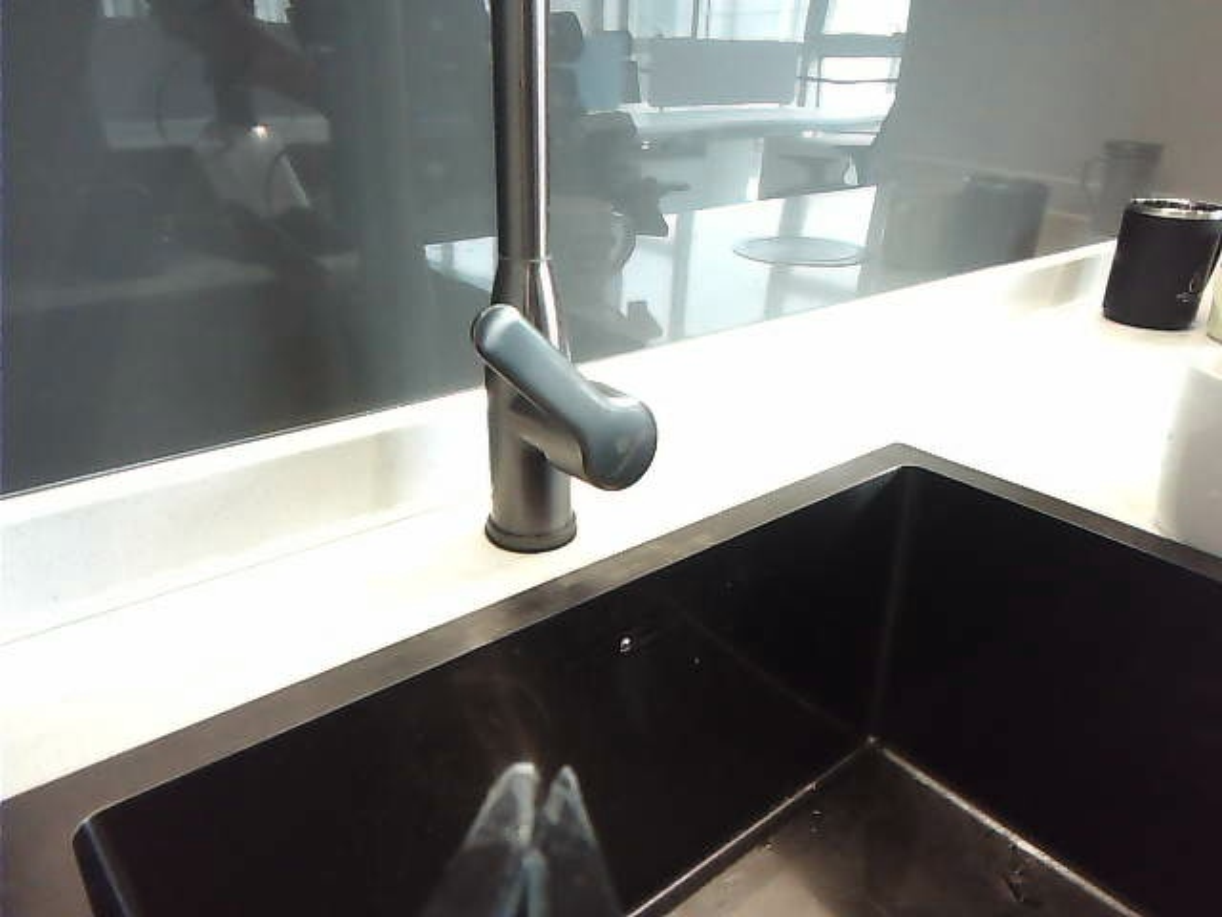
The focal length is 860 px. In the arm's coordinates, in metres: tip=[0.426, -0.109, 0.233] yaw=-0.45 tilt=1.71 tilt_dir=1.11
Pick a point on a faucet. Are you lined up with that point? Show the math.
Faucet: pixel (526, 383)
Going straight down, the gripper lands: below the image
Offset right in the image ≈ -0.032 m
Offset up in the image ≈ 0.239 m
Image right, in the arm's axes = (cos(yaw), sin(yaw)) = (cos(-0.45), sin(-0.45)) = (0.900, -0.435)
Image up, in the arm's axes = (-sin(yaw), cos(yaw)) = (0.435, 0.900)
Move = offset right × image right + offset up × image up = -0.032 × (0.900, -0.435) + 0.239 × (0.435, 0.900) = (0.075, 0.229) m
Target = tip + move = (0.426, -0.109) + (0.075, 0.229) = (0.501, 0.120) m
Length of the move = √(0.075² + 0.229²) = 0.241 m
Lined up (within 0.02 m)? 0.241 ≥ 0.02, so no
